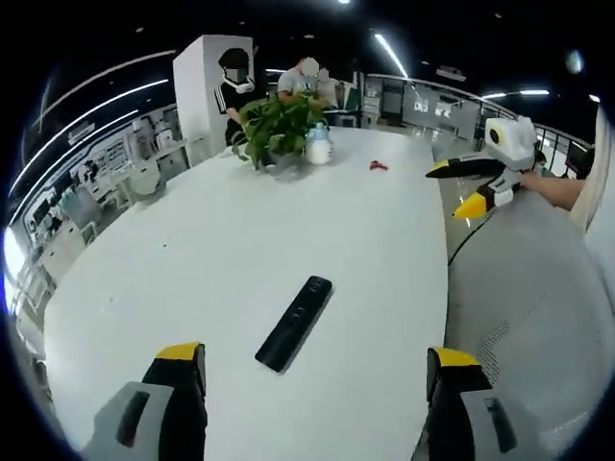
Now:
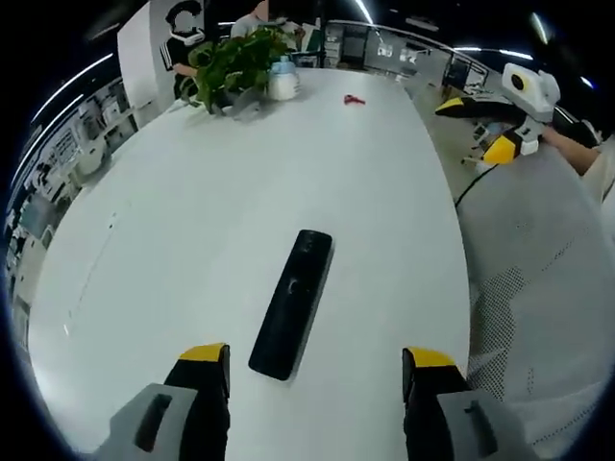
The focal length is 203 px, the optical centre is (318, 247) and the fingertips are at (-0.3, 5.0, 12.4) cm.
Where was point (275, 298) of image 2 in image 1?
[284, 317]
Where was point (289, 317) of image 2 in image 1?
[292, 330]
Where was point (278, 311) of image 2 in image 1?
[284, 326]
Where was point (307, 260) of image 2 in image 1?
[312, 297]
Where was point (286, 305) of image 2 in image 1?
[291, 323]
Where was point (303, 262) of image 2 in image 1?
[309, 298]
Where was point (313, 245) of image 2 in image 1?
[318, 287]
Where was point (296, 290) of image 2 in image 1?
[300, 314]
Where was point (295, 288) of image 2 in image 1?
[300, 313]
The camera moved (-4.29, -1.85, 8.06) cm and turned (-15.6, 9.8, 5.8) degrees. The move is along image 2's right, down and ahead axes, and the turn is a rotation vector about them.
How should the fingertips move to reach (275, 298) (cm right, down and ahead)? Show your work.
Same point in image 1: (284, 317)
Lens distortion: too large to triangulate
Estimated depth ≈ 17.9 cm
Right of the camera ≈ -4.0 cm
Down from the camera ≈ 4.6 cm
From the fingertips = (right, down, depth) - fingertips = (-4.0, 4.6, 17.9) - (-0.3, 5.0, 12.4) = (-3.7, -0.4, 5.5) cm
Would the fingertips close on that exact spot? no
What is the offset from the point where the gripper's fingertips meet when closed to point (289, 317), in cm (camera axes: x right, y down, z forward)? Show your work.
Same point in image 1: (292, 330)
Lens distortion: too large to triangulate
Estimated depth ≈ 16.8 cm
Right of the camera ≈ -2.5 cm
Down from the camera ≈ 6.1 cm
From the fingertips = (right, down, depth) - fingertips = (-2.5, 6.1, 16.8) - (-0.3, 5.0, 12.4) = (-2.2, 1.1, 4.4) cm
Would the fingertips close on that exact spot? no
